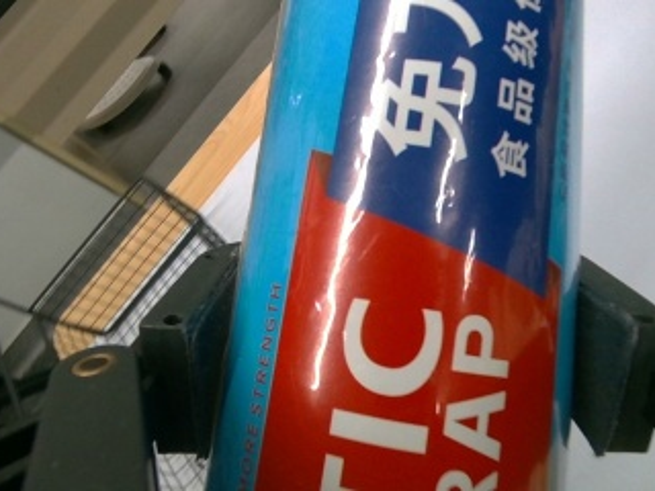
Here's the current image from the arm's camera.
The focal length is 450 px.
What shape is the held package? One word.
Cylindrical
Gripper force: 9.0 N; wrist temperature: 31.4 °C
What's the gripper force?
It's 9.0 N.
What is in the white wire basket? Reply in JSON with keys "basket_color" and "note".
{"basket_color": "black", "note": "The wire basket is black, not white, and its contents aren't clear."}
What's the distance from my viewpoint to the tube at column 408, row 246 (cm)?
Approximately 6.2 cm.
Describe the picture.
A black gripper holds a glossy blue and red package with white English and Chinese lettering, with a black wire basket and a wooden edge in the background.
